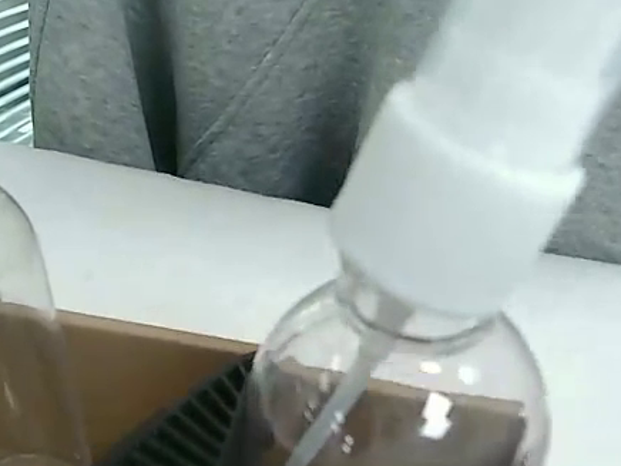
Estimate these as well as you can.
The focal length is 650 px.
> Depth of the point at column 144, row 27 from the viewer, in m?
0.313 meters
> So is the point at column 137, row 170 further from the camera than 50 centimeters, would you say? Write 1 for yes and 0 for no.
0
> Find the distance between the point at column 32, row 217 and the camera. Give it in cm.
28.6 centimeters
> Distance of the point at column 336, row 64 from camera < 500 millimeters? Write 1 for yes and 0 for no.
1
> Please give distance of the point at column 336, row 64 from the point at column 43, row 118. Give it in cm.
15.2 centimeters
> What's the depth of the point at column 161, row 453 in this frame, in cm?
9.5 centimeters
